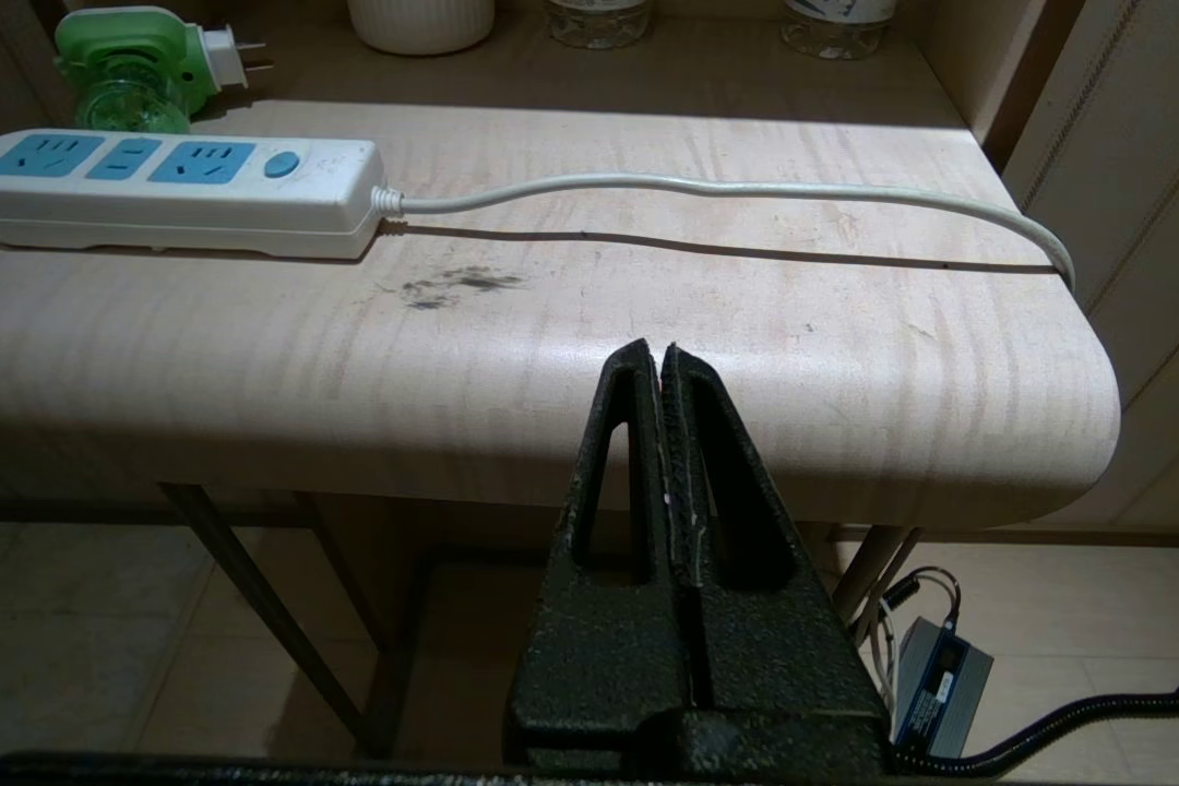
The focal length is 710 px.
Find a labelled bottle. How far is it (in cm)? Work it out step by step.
Pixel: (848, 36)
Edge pixels: (781, 30), (883, 30)
Size in pixels = 883 - 781 = 102 px
True size ≈ 6.5 cm
Distance = focal length × true size / size in pixels = 710 × 6.5 / 102 = 45.2 cm
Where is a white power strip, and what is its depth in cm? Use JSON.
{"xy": [62, 189], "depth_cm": 29.3}
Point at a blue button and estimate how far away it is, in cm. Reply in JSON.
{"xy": [281, 165], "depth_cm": 29.6}
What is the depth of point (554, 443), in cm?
26.6
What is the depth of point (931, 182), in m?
0.341
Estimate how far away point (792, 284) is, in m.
0.290
